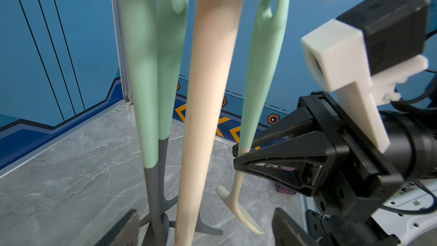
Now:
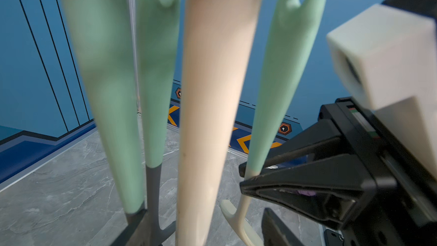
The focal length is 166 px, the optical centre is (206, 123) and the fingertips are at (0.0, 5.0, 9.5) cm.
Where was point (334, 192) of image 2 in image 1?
[307, 160]
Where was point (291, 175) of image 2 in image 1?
[275, 150]
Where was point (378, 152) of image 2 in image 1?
[339, 130]
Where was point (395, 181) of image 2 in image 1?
[349, 148]
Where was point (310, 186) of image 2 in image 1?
[289, 157]
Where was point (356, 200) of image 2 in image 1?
[322, 165]
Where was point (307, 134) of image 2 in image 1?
[288, 118]
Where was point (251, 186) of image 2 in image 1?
[243, 161]
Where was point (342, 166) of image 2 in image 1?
[313, 139]
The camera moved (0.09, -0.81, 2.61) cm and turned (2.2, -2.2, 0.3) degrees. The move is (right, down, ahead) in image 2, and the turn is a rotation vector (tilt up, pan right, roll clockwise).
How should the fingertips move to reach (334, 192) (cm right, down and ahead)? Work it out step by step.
In image 1: (307, 160)
Lens distortion: small
With the camera's turn undone = (307, 160) rotated by (-2.2, 2.2, -0.3) degrees = (317, 167)
Disparity in y = 167 - 192 = -25 px
Pixels from centre = 167 - 123 = 44 px
Depth = (focal length * move down - pixels from centre * move ahead) / disparity = (166 * (-0.81) - 44 * 2.61) / (-25) = (-134.46 - 114.84) / (-25) = -249.3 / (-25) = 10.0 cm
Right of the camera: about 7.7 cm
Down from the camera: about 3.9 cm
Offset = (right, down, depth) - fingertips = (7.7, 3.9, 10.0) - (0.0, 5.0, 9.5) = (7.7, -1.1, 0.5) cm
Would the fingertips close on that exact spot? no
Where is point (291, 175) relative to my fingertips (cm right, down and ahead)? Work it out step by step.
In image 1: (275, 150)
Lens distortion: small
With the camera's turn undone = (275, 150) rotated by (-2.2, 2.2, -0.3) degrees = (283, 157)
Disparity in y = 157 - 175 = -18 px
Pixels from centre = 157 - 123 = 34 px
Depth = (focal length * move down - pixels from centre * move ahead) / disparity = (166 * (-0.81) - 34 * 2.61) / (-18) = (-134.46 - 88.74) / (-18) = -223.2 / (-18) = 12.4 cm
Right of the camera: about 6.3 cm
Down from the camera: about 3.7 cm
Offset = (right, down, depth) - fingertips = (6.3, 3.7, 12.4) - (0.0, 5.0, 9.5) = (6.3, -1.3, 2.9) cm
Would the fingertips close on that exact spot? no
